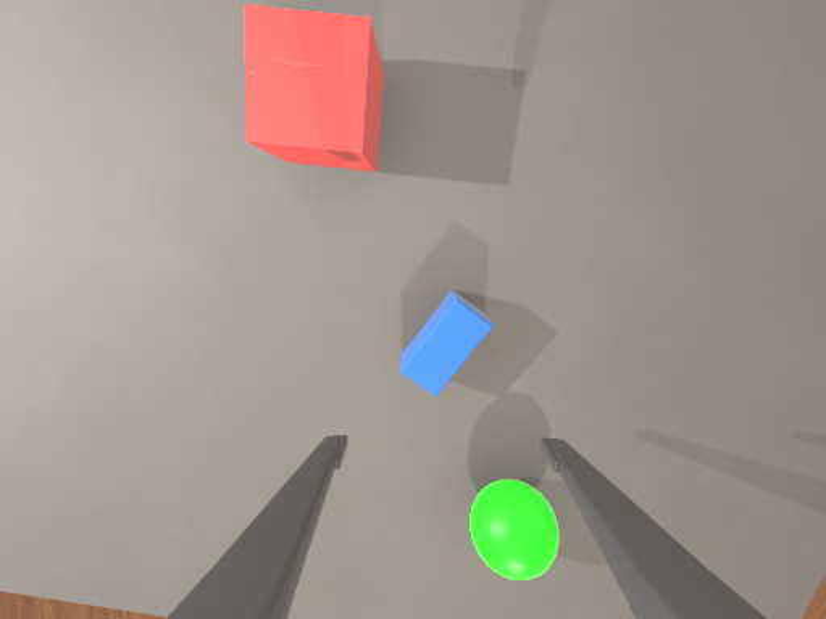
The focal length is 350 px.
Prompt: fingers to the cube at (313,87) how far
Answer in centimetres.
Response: 15.8 centimetres.

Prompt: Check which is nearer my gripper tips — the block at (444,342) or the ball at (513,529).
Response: The block.

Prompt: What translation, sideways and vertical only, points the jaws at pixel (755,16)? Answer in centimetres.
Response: Right 17.1 centimetres / up 18.8 centimetres.

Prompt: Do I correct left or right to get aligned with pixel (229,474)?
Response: Left.

